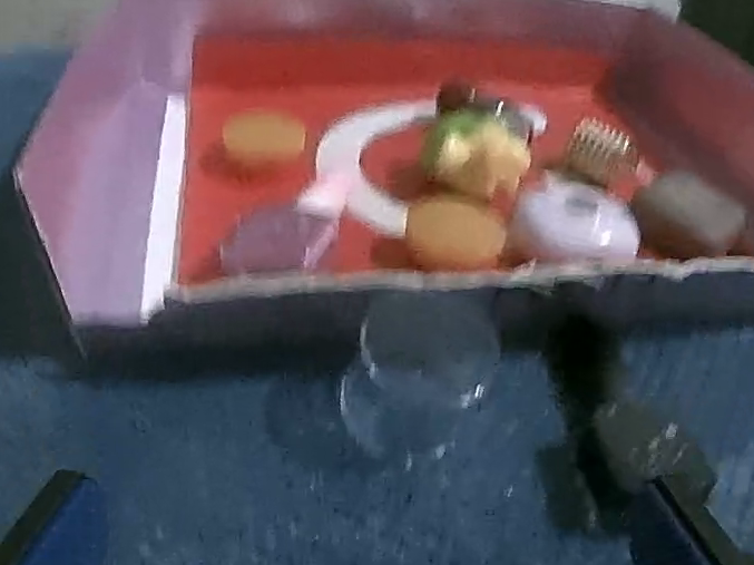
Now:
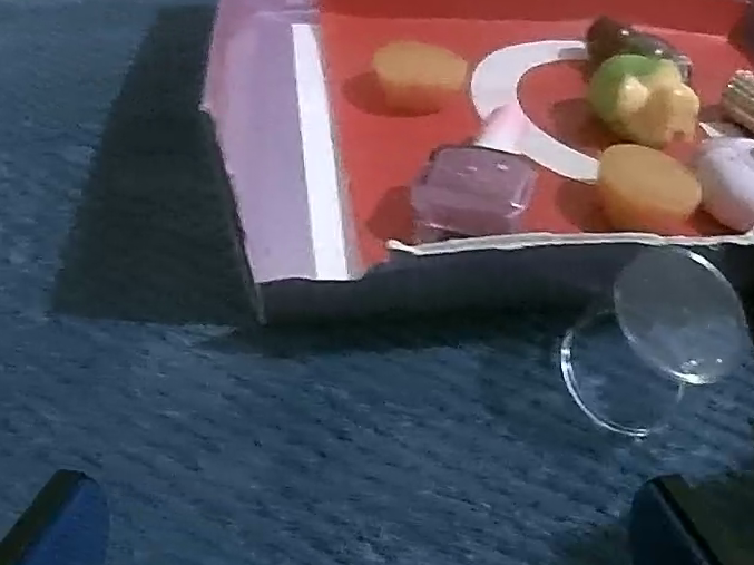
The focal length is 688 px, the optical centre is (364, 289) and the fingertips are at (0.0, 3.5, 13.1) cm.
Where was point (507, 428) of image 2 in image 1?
[282, 448]
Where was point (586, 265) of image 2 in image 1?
[345, 307]
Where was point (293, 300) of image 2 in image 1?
[99, 337]
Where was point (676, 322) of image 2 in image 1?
[454, 358]
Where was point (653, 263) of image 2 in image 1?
[402, 303]
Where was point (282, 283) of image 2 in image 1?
[88, 324]
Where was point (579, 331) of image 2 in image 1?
[358, 366]
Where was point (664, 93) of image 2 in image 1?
[486, 148]
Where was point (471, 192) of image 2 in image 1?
[275, 244]
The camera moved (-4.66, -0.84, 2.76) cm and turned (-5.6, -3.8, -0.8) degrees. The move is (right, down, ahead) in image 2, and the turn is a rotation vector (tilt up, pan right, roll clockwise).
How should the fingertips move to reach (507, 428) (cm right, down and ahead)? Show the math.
Match in image 1: (282, 448)
Lens distortion: small
Corrected for the turn = (282, 448) rotated by (5.6, 3.8, 0.8) degrees = (327, 377)
Disparity in x = 327 − 507 = -180 px
Pixels from centre = 327 − 364 = -37 px
Depth = (focal length × move right − pixels from centre × move ahead) / disparity = (688 × (-4.66) − (-37) × 2.76) / (-180) = (-3206.08 − (-102.12)) / (-180) = -3103.96 / (-180) = 17.2 cm
Right of the camera = (x − centre x) × depth / focal length = (507 − 364) × 17.2 / 688 = 3.6 cm
Down from the camera = (y − centre y) × depth / focal length = (428 − 289) × 17.2 / 688 = 3.5 cm
From the fingertips = (right, down, depth) − fingertips = (3.6, 3.5, 17.2) − (0.0, 3.5, 13.1) = (3.6, 0.0, 4.1) cm
Would the fingertips close on that exact spot? no
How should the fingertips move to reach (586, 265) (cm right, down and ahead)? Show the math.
Match in image 1: (345, 307)
Lens distortion: small
Corrected for the turn = (345, 307) rotated by (5.6, 3.8, 0.8) degrees = (391, 240)
Disparity in x = 391 − 586 = -195 px
Pixels from centre = 391 − 364 = 27 px
Depth = (focal length × move right − pixels from centre × move ahead) / disparity = (688 × (-4.66) − 27 × 2.76) / (-195) = (-3206.08 − 74.52) / (-195) = -3280.6 / (-195) = 16.8 cm
Right of the camera ≈ 5.6 cm
Down from the camera ≈ -0.6 cm
From the fingertips = (right, down, depth) − fingertips = (5.6, -0.6, 16.8) − (0.0, 3.5, 13.1) = (5.6, -4.1, 3.7) cm
Would the fingertips close on that exact spot? no
